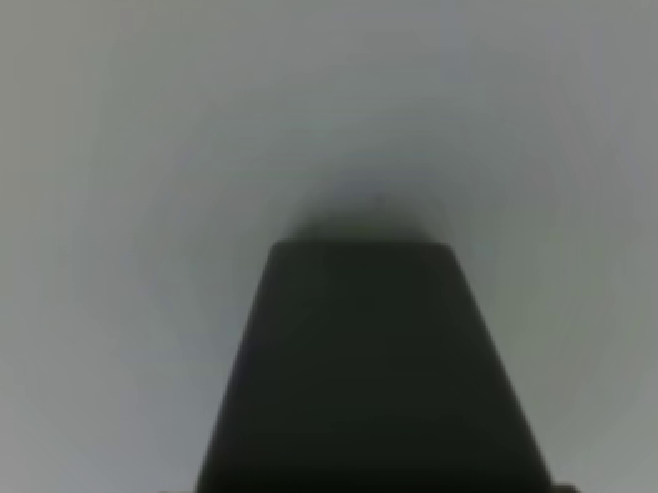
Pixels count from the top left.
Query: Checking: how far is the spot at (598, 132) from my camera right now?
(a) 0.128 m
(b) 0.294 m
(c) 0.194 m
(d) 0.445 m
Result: c
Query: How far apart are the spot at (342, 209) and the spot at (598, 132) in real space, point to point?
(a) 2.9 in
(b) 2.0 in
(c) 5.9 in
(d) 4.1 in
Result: b
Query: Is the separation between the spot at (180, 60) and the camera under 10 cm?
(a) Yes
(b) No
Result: b
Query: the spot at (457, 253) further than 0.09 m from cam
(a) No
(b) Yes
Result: b
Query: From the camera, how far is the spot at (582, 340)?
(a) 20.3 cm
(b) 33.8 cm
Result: a
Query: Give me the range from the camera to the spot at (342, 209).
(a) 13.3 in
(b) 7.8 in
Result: b
